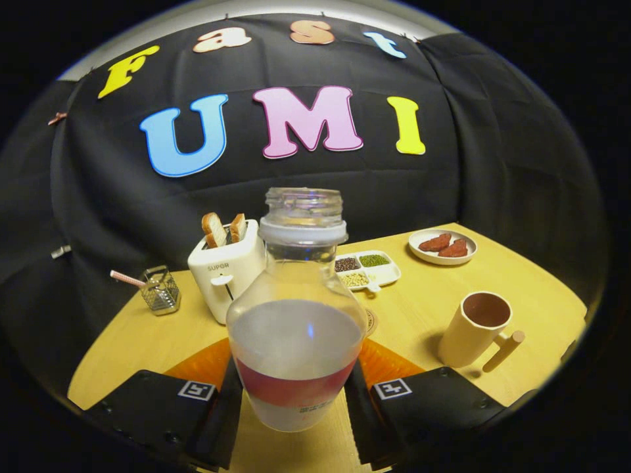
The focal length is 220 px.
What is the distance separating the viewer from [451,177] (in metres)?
0.855

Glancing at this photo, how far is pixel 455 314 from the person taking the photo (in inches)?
8.35

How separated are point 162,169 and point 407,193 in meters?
0.896

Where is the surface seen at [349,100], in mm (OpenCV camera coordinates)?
(135, -565, 622)

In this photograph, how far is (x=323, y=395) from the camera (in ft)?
0.264

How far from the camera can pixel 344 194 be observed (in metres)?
0.723

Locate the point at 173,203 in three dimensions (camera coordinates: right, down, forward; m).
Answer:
(-0.444, -0.125, 0.569)

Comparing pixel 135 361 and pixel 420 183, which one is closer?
pixel 135 361

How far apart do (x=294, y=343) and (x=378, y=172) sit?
77.5 centimetres

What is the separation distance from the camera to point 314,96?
0.587 metres

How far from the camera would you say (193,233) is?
61.6 centimetres

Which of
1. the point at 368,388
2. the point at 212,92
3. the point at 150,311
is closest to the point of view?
the point at 368,388

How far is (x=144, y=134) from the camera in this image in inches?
18.03

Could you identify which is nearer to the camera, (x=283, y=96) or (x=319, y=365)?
(x=319, y=365)

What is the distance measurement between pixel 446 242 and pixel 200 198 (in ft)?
2.488

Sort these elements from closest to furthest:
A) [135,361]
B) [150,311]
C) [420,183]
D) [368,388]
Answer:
1. [368,388]
2. [135,361]
3. [150,311]
4. [420,183]

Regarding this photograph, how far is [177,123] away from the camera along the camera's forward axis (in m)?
0.490

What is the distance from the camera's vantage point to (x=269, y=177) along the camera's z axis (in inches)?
25.12

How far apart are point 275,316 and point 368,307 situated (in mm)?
344

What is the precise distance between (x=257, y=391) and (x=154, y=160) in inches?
29.27

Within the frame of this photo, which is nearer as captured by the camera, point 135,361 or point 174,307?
point 135,361

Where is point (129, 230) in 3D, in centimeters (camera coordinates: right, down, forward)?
(-63.2, -3.2, 53.2)

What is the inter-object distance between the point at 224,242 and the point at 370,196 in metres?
0.546
